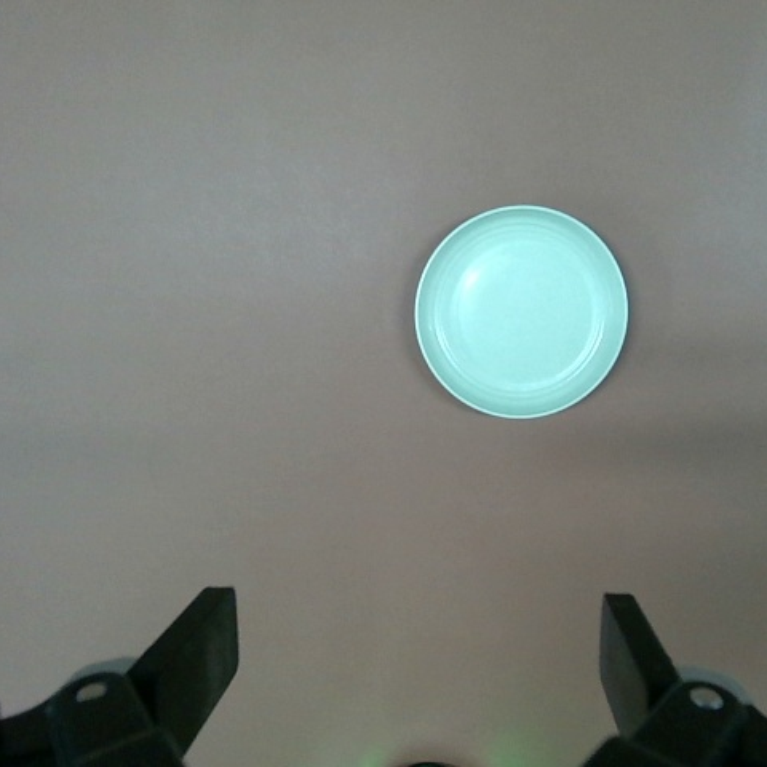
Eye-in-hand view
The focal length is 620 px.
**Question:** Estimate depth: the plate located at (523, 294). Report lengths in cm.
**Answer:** 59.9 centimetres

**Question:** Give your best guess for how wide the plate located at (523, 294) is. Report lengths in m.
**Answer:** 0.199 metres

